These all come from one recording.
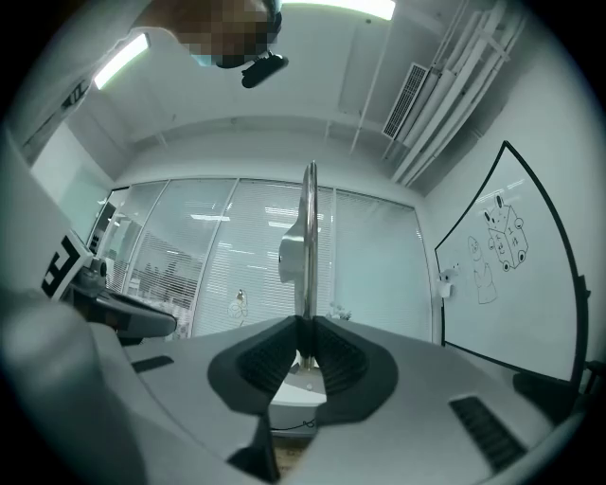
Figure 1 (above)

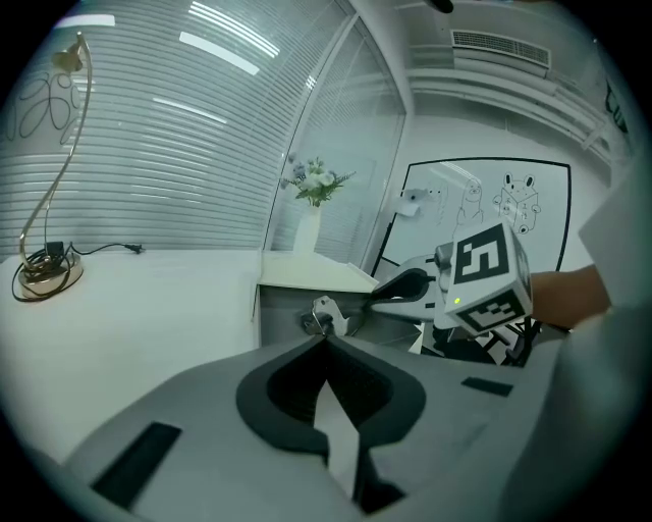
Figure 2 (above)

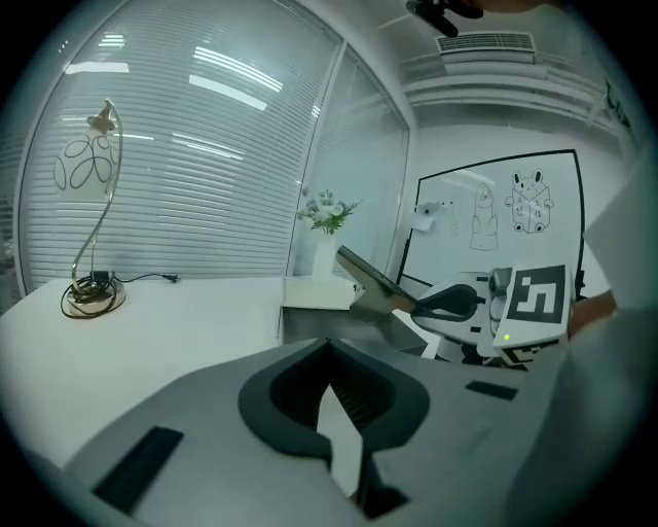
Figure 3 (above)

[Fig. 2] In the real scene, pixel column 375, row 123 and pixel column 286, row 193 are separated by ninety-one centimetres, point to point.
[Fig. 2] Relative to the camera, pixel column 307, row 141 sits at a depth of fifty-six centimetres.
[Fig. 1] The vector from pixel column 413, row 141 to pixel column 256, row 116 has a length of two hundred sixteen centimetres.
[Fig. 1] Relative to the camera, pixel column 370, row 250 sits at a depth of one hundred twenty-eight centimetres.
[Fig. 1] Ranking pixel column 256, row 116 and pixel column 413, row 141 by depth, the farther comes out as pixel column 256, row 116.
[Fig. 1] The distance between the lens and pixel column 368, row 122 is one hundred forty-eight centimetres.
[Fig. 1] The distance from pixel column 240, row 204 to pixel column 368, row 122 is one hundred ninety-four centimetres.
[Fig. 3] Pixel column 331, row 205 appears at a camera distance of fifty-one centimetres.
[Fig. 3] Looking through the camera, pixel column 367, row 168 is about ninety-two centimetres away.
